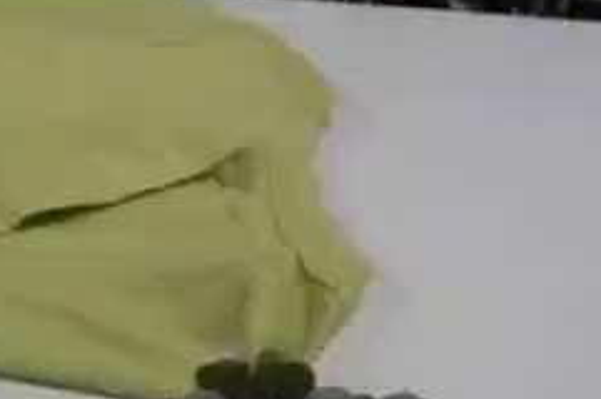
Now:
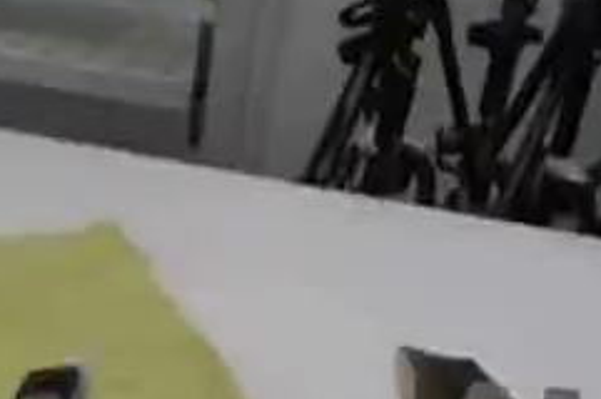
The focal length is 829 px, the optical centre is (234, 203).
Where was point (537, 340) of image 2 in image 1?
[593, 144]
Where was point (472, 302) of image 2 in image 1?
[508, 110]
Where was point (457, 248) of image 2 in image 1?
[484, 53]
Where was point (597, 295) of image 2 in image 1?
out of view
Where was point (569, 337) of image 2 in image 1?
out of view
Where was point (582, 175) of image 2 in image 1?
out of view
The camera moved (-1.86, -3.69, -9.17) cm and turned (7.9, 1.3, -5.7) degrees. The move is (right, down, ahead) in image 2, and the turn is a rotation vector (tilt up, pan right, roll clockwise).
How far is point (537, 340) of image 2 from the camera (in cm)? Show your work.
Match in image 1: (593, 144)
Lens distortion: small
Corrected for the turn = (593, 144) rotated by (-7.9, -1.3, 5.7) degrees = (570, 293)
Shift in y = 293 - 340 = -47 px
Pixels from centre = 293 - 203 = 90 px
Depth = (focal length * move down - pixels from centre * move ahead) / shift = (829 * (-3.69) - 90 * (-9.17)) / (-47) = (-3059.01 - (-825.3)) / (-47) = -2233.71 / (-47) = 47.5 cm
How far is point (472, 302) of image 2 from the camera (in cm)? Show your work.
Match in image 1: (508, 110)
Lens distortion: small
Corrected for the turn = (508, 110) rotated by (-7.9, -1.3, 5.7) degrees = (488, 251)
Shift in y = 251 - 302 = -51 px
Pixels from centre = 251 - 203 = 48 px
Depth = (focal length * move down - pixels from centre * move ahead) / shift = (829 * (-3.69) - 48 * (-9.17)) / (-51) = (-3059.01 - (-440.16)) / (-51) = -2618.85 / (-51) = 51.4 cm
